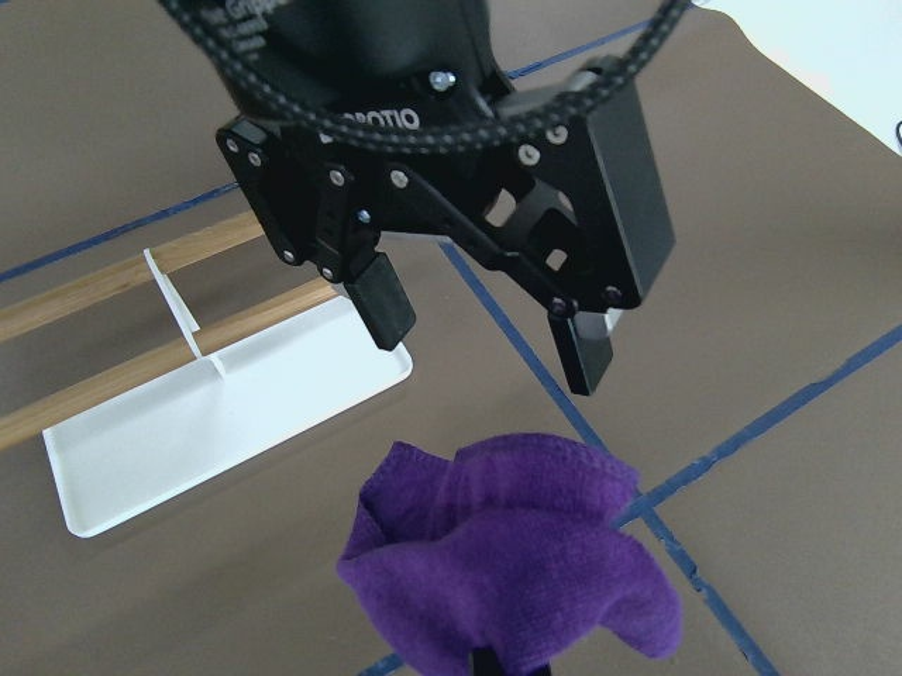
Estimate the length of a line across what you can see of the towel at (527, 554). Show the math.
Physical size ~ 7.9 cm
Endpoints: (337, 567), (645, 546)
Apparent size = sqrt((645 - 337)**2 + (567 - 546)**2) = 309 px
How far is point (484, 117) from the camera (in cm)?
15.9
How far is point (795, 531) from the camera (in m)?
0.41
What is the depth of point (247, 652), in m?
0.38
